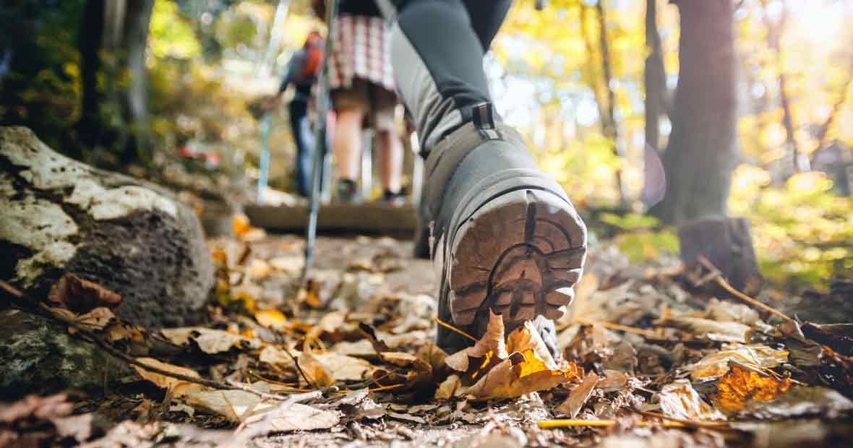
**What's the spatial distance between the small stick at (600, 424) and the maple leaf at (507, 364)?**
9.0 cm.

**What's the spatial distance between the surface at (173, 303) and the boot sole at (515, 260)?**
41.1 cm.

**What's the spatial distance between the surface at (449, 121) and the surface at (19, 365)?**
40.9 cm.

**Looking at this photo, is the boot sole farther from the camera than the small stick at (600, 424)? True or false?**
True.

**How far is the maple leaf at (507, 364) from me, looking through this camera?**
43.7 cm.

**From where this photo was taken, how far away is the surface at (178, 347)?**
56.7 cm.

